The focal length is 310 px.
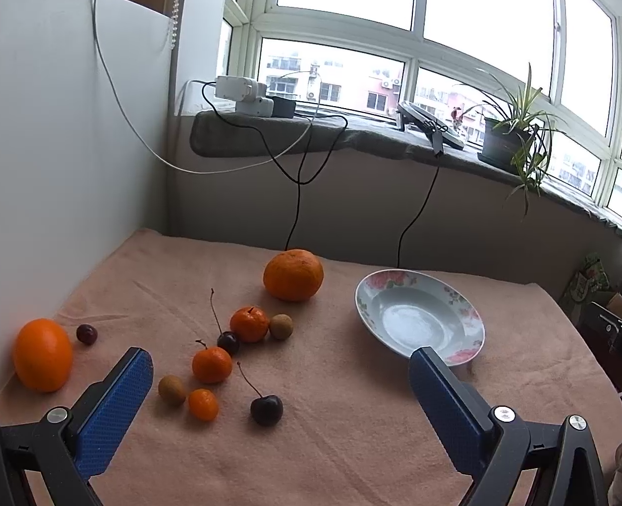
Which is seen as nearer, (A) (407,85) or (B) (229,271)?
(B) (229,271)

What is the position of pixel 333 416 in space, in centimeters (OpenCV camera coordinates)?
(2.3, 14.4, 24.3)

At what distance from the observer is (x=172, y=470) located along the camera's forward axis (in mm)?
168

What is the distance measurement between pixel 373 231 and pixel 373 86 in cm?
91.9

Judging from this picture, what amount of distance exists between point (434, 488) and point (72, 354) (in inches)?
13.88

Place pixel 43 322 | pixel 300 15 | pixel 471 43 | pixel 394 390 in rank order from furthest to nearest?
pixel 471 43
pixel 300 15
pixel 394 390
pixel 43 322

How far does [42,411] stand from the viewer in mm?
162

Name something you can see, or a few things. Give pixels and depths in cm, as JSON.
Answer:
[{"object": "big orange", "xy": [293, 275], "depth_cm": 35.6}, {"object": "empty flowered bowl", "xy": [419, 316], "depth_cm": 38.6}, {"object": "smooth orange", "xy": [42, 354], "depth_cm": 17.4}, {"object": "pink towel", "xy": [312, 453], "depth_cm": 20.8}]

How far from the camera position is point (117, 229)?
395 millimetres

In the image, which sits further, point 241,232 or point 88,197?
point 241,232

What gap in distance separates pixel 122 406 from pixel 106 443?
1.5 cm

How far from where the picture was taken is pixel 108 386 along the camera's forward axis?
0.071 m

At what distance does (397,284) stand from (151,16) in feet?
1.849

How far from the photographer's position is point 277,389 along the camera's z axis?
26.1cm

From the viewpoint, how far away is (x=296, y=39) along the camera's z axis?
1.058 m

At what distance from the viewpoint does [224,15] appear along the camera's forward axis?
0.778 m

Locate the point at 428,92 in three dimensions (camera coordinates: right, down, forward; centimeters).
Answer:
(55.0, -72.6, 118.1)

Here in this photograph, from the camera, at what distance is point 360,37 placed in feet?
3.375
